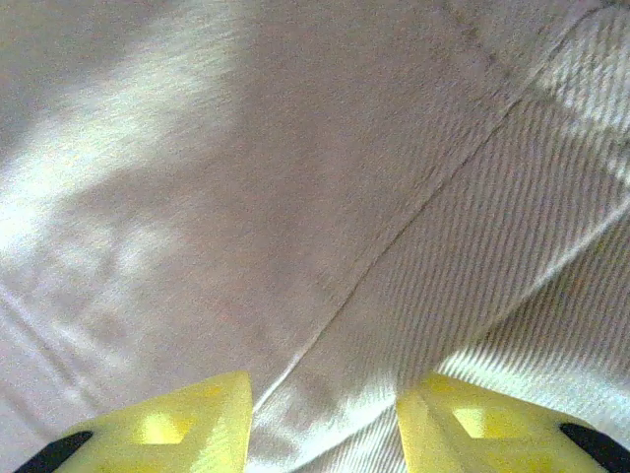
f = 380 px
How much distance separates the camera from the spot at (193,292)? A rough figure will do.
approx. 13 cm
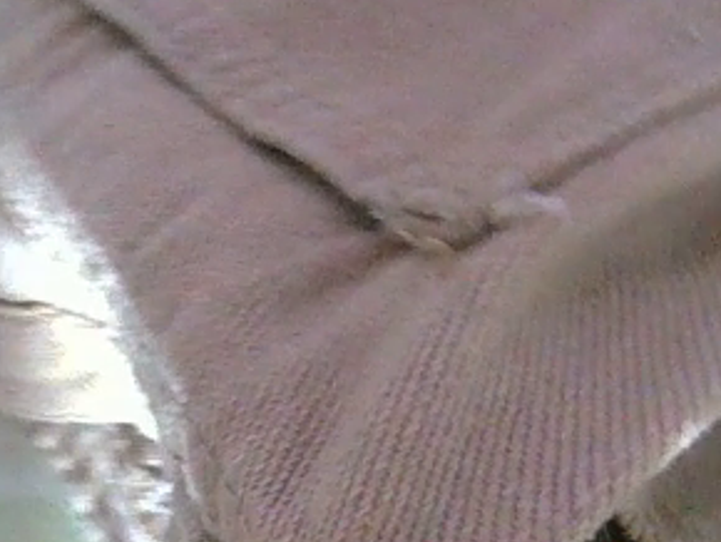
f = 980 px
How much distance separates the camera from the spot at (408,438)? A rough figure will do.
approx. 9 cm
